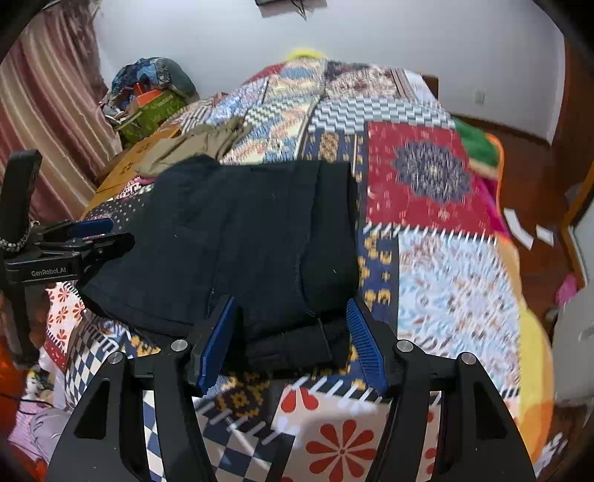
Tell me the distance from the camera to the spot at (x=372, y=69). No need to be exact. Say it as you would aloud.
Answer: forty-four centimetres
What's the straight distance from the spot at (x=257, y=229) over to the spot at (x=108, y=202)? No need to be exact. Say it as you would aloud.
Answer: forty-eight centimetres
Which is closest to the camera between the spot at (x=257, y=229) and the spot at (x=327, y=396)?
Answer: the spot at (x=327, y=396)
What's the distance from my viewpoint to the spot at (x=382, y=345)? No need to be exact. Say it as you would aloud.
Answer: seven centimetres
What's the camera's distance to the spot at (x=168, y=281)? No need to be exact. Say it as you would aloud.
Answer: fifteen centimetres
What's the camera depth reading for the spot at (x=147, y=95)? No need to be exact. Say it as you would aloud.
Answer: one hundred sixteen centimetres
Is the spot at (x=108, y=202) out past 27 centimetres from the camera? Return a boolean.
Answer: true
